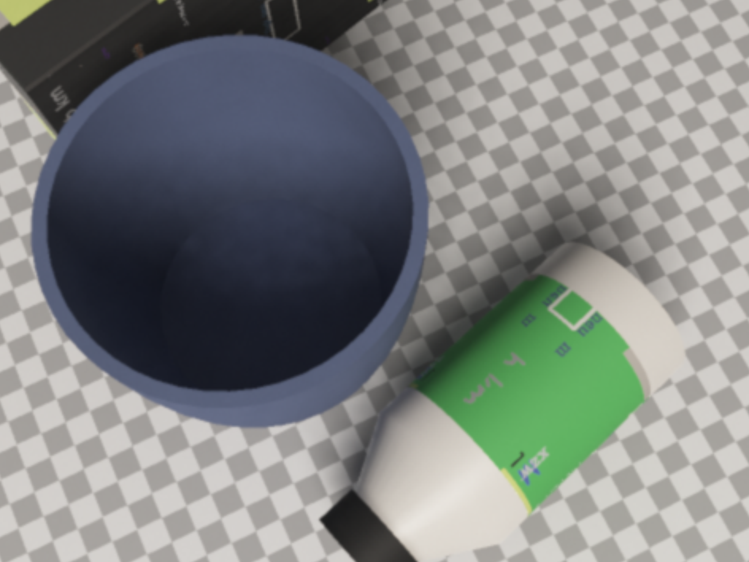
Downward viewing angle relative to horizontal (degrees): 73 degrees
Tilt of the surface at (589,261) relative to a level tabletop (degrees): 34 degrees
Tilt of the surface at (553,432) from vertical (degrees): 58 degrees
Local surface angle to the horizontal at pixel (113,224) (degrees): 84 degrees
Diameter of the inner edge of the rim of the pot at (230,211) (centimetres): 9.3 cm
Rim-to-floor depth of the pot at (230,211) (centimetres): 8.3 cm
